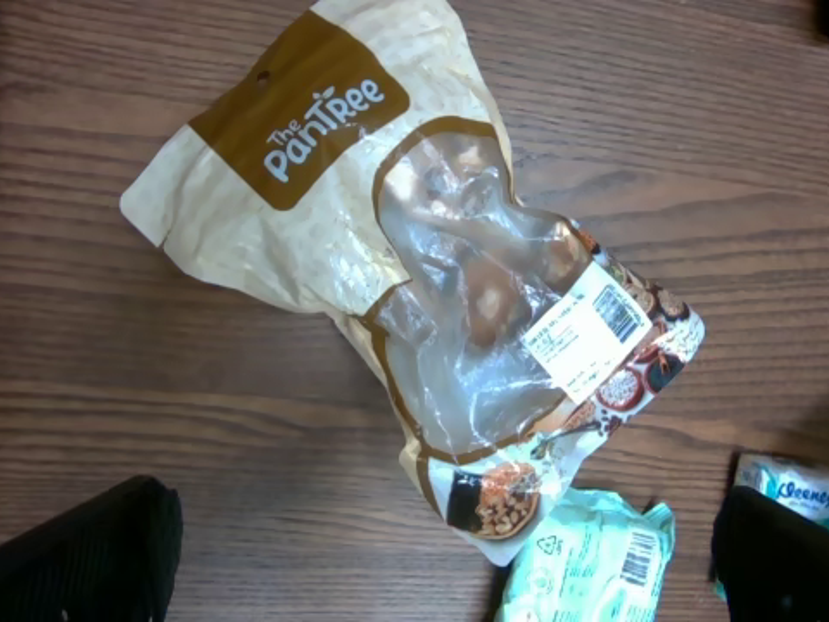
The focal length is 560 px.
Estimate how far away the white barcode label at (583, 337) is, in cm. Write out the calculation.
Physical size ≈ 4.8 cm
Edge pixels: (549, 375), (626, 291)
Size in pixels = √((626 - 549)² + (375 - 291)²) = 114 px
Distance from the camera = focal length · physical size / size in pixels = 560 · 4.8 / 114 = 23.6 cm
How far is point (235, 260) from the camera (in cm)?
20.8
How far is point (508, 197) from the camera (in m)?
0.24
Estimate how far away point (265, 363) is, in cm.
24.7
